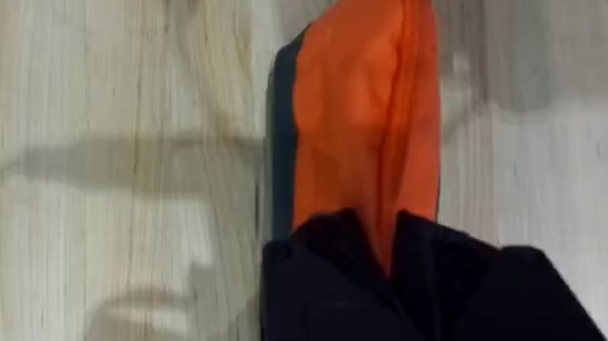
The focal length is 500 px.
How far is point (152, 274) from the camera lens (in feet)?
0.848

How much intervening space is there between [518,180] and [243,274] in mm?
165

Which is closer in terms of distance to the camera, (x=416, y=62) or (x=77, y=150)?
(x=416, y=62)

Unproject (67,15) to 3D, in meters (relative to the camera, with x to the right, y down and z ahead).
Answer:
(-0.130, -0.085, 0.264)

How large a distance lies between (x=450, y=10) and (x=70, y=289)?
0.264 meters

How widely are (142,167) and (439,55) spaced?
0.591 feet

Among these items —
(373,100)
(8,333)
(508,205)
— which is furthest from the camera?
(508,205)

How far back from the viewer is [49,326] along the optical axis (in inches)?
9.72

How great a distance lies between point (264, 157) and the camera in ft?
0.900

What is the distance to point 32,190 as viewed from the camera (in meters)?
0.252

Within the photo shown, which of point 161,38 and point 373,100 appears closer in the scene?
point 373,100

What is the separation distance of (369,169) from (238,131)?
10.7 centimetres

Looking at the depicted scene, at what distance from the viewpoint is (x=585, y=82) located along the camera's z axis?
311mm

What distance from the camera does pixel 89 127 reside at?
0.854 feet

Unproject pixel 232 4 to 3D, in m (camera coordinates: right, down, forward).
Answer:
(-0.040, -0.093, 0.280)

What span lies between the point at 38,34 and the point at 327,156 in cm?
17.8

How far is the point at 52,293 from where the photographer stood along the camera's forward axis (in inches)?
9.79

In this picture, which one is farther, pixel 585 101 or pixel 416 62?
pixel 585 101

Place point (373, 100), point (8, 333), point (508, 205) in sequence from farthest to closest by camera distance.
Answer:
1. point (508, 205)
2. point (8, 333)
3. point (373, 100)

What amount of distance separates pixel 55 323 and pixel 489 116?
0.266m

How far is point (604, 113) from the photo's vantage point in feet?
1.020

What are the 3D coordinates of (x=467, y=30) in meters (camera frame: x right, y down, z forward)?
(0.094, -0.081, 0.302)

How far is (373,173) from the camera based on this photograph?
0.617 ft
